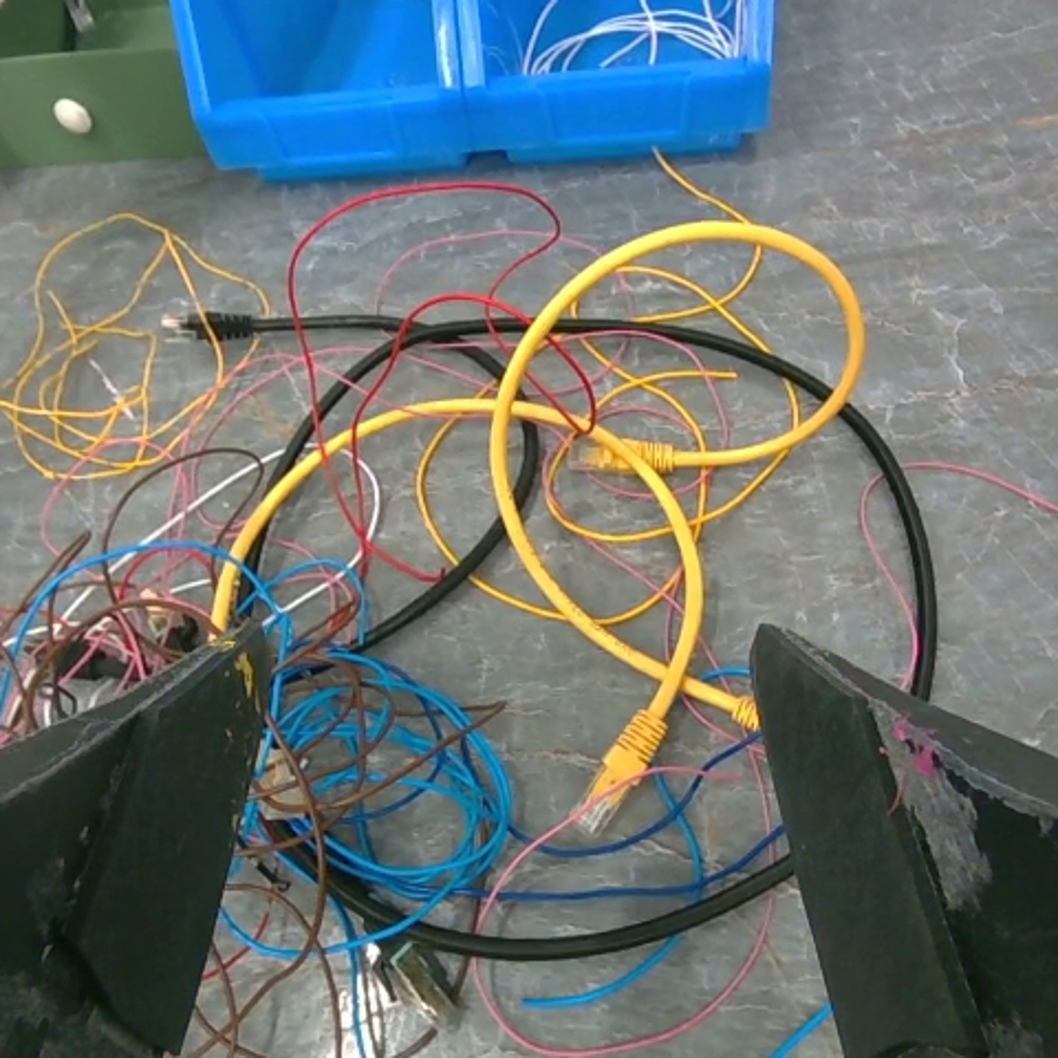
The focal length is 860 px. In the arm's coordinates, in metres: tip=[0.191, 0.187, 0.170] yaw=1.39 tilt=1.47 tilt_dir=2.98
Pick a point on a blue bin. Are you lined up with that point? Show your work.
Blue bin: pixel (331, 104)
Where the gripper would land if lowered vertically: (603, 868)
Offset right in the image: about -0.113 m
Offset up in the image: about 0.374 m
Image right, in the arm's axes = (cos(yaw), sin(yaw)) = (cos(1.39), sin(1.39)) = (0.180, 0.984)
Image up, in the arm's axes = (-sin(yaw), cos(yaw)) = (-0.984, 0.180)
Move = offset right * image right + offset up * image up = -0.113 * (0.180, 0.984) + 0.374 * (-0.984, 0.180) = (-0.388, -0.044) m
Goal = tip + move = (0.191, 0.187) + (-0.388, -0.044) = (-0.197, 0.143) m
Distance to move = sqrt((-0.388)^2 + (-0.044)^2) = 0.390 m
Lined up (within 0.02 m)? 0.390 >= 0.02, so no
